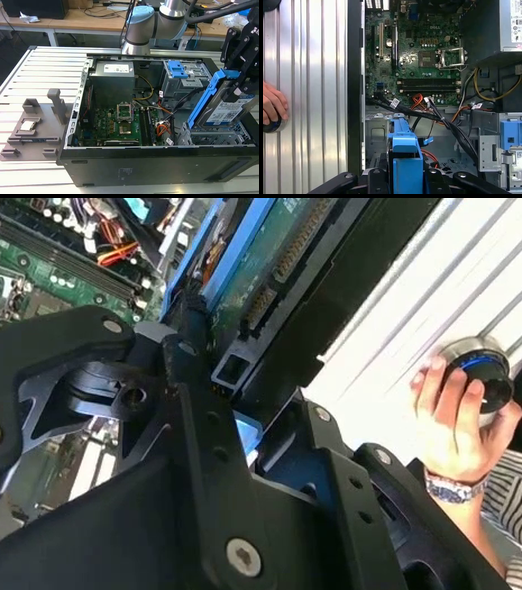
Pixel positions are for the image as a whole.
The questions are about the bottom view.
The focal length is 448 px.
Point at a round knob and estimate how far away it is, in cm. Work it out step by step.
Position in the image: (476, 372)
Opposite edges: (455, 342), (509, 399)
Apparent size = sqrt((509 - 455)^2 + (399 - 342)^2) = 79 px
Actual size: about 7.3 cm
Depth = focal length * actual size / apparent size = 448 * 7.3 / 79 = 41.4 cm
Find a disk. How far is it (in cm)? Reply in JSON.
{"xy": [290, 243], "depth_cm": 11.6}
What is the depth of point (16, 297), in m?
0.417
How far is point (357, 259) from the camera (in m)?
0.109
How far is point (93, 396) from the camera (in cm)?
11.0
